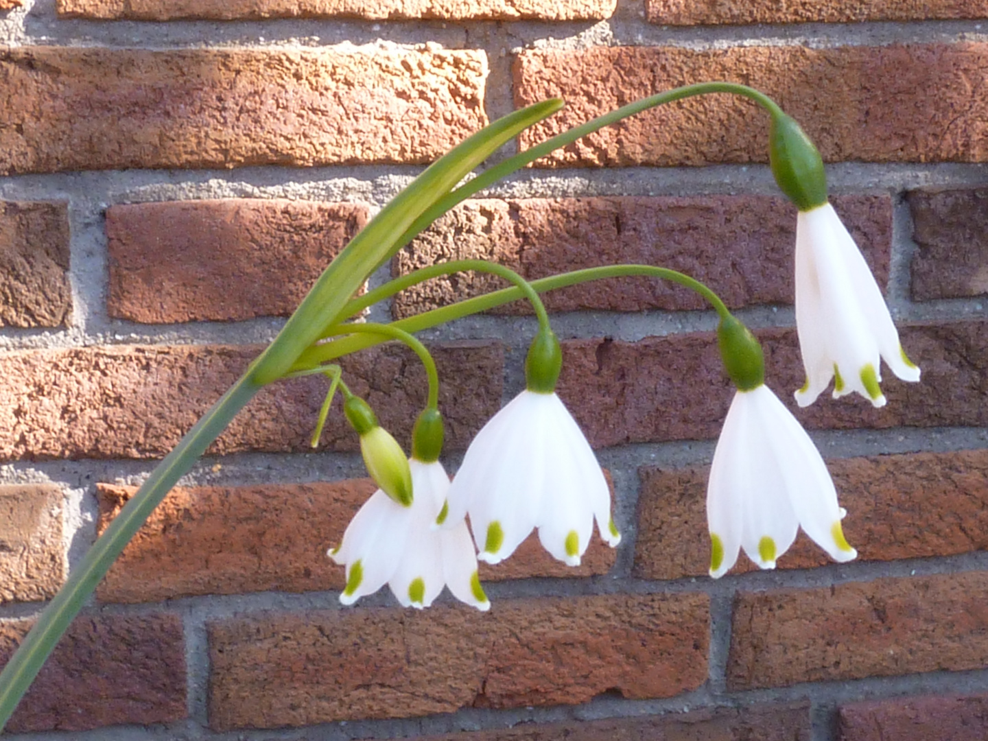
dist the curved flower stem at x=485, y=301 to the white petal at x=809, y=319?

My estimate is 1.8 in.

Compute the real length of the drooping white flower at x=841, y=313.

Approximately 1.1 in.

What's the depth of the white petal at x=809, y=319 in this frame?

7.7 in.

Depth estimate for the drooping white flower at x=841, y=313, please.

The camera is 7.5 in from the drooping white flower at x=841, y=313.

